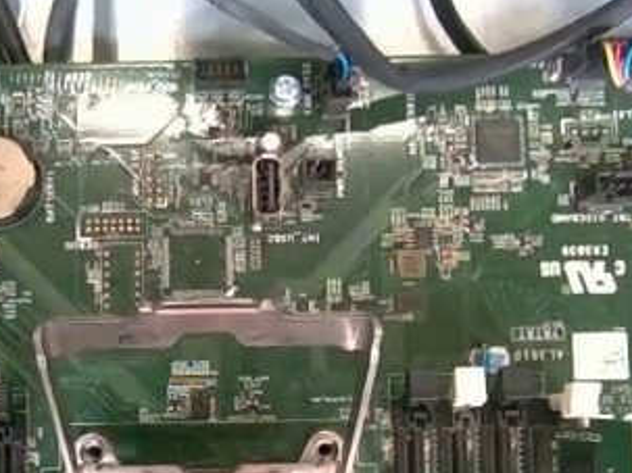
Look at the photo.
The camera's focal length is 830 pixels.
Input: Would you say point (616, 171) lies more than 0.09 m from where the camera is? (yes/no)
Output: Yes
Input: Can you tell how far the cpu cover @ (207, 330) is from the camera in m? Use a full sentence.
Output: The camera sees the cpu cover @ (207, 330) at a depth of 0.196 m.
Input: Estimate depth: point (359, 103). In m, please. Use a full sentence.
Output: Point (359, 103) sits 0.213 m from the camera.
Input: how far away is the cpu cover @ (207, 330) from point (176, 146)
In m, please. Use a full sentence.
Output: The distance from point (176, 146) to the cpu cover @ (207, 330) is 0.046 m.
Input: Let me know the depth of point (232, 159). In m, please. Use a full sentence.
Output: Relative to the camera, point (232, 159) sits at a depth of 0.206 m.
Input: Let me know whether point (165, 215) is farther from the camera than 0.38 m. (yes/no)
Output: No
